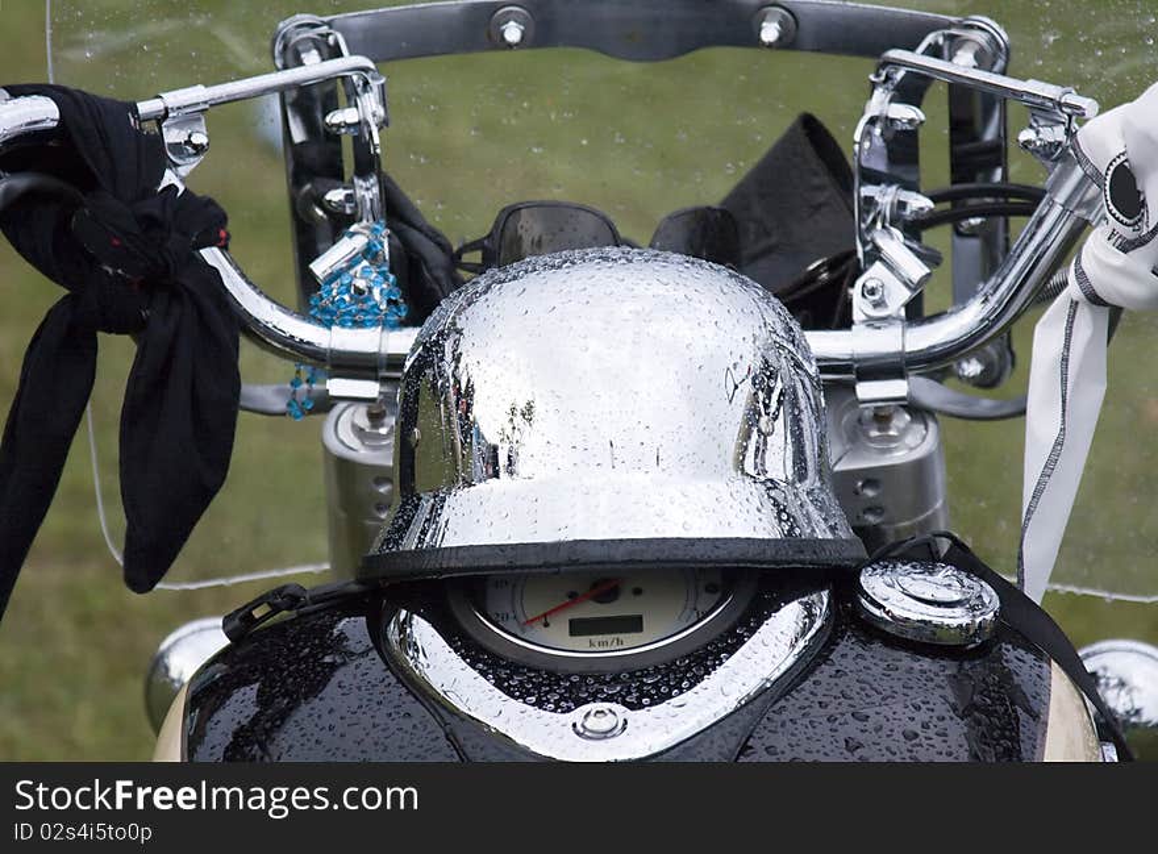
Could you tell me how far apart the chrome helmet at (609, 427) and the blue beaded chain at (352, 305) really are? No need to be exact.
approximately 0.3 m

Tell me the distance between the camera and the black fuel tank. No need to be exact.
approximately 1.4 m

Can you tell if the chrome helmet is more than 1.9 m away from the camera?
no

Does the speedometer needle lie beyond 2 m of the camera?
no

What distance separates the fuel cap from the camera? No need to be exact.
approximately 1.4 m

